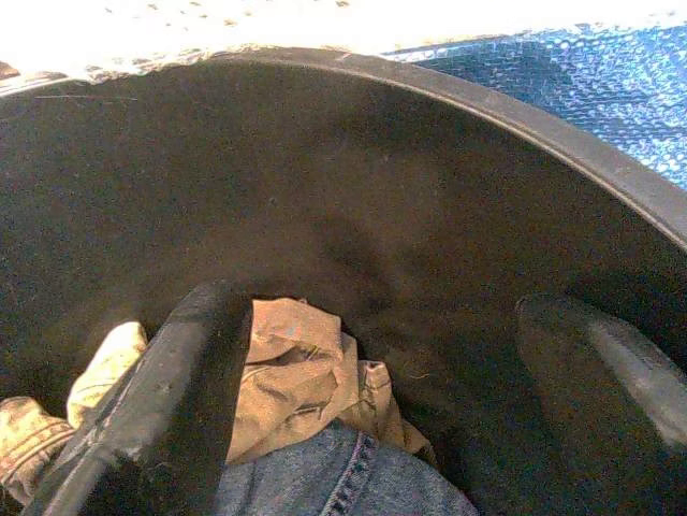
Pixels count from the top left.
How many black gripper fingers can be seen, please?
Two gripper fingers.
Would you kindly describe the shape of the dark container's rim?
Curved, like an arc.
Ranking pixel (145, 30) and pixel (67, 432) by distance from the camera, which comes out farther?
pixel (67, 432)
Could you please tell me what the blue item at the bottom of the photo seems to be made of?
It seems to be made of denim fabric.
If I'm looking through this camera, how far away is pixel (264, 425)? A rough figure will do. Write numbers in words.
twenty-one centimetres
What's the depth to the crumpled tan garment @ (295, 376)? A rough figure will do. Write numbers in words.
twenty-two centimetres
how far away is pixel (50, 171) from the camera in this shot
A rough figure will do. Write numbers in words.
eighteen centimetres
